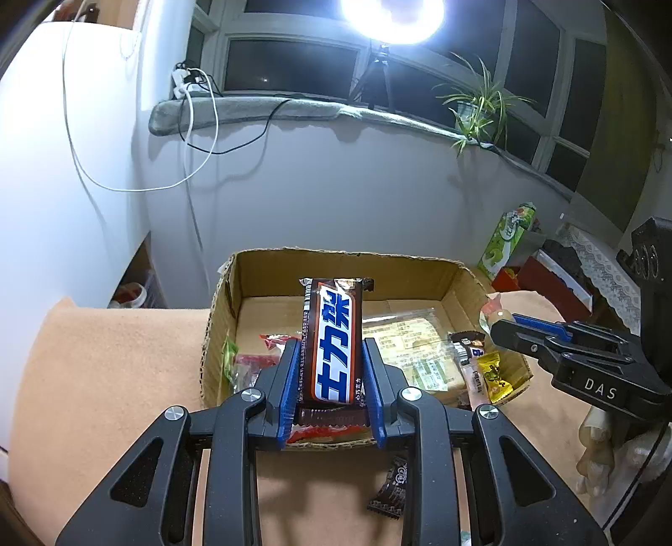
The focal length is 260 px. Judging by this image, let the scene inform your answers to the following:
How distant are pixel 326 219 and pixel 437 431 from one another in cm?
62.8

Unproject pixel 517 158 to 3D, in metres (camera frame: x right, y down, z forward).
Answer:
(1.408, -0.901, 1.411)

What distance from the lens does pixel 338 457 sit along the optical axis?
6.37 inches

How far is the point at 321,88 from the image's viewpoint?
1040 mm

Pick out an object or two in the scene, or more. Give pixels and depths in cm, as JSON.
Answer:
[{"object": "dark wrapped candy", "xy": [391, 492], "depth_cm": 13.7}, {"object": "brown chocolate bar", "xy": [332, 340], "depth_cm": 10.9}, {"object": "green carton", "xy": [508, 240], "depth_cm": 74.1}, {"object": "yellow candy", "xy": [496, 374], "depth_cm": 18.8}, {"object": "cardboard box", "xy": [336, 263], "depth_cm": 25.6}]

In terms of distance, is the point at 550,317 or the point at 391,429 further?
the point at 550,317

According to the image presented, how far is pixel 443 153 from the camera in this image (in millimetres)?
583

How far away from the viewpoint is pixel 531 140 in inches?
51.23

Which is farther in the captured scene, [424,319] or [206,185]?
[206,185]

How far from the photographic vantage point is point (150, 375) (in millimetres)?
178

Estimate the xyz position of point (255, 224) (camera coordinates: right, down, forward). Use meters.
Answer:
(-0.189, -0.136, 0.625)

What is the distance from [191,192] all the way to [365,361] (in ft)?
1.977

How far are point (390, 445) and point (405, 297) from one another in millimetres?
246

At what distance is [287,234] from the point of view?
661 mm

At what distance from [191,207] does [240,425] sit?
24.58 inches

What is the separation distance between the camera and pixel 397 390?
80 mm

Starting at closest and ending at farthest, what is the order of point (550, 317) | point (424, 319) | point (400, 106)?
1. point (424, 319)
2. point (550, 317)
3. point (400, 106)

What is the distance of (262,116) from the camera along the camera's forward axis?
17.89 inches
